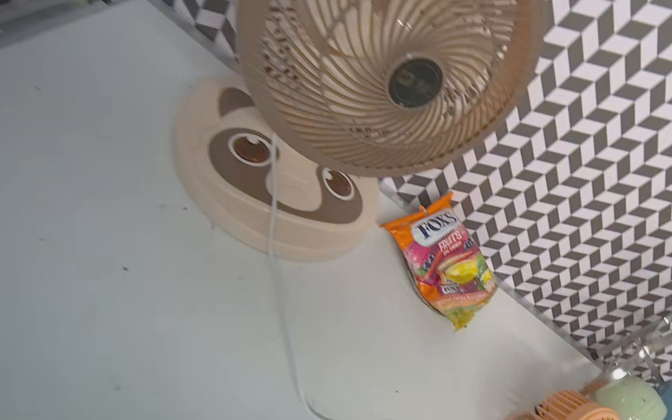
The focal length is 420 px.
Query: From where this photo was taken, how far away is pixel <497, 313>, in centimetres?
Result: Approx. 61.7 cm
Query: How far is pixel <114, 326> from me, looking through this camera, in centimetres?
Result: Approx. 37.9 cm
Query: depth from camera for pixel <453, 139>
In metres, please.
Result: Approx. 0.408 m
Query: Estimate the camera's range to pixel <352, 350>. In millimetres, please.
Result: Approx. 459 mm
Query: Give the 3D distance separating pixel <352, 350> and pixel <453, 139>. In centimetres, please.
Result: Approx. 23.9 cm
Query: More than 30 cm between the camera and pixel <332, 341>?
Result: Yes
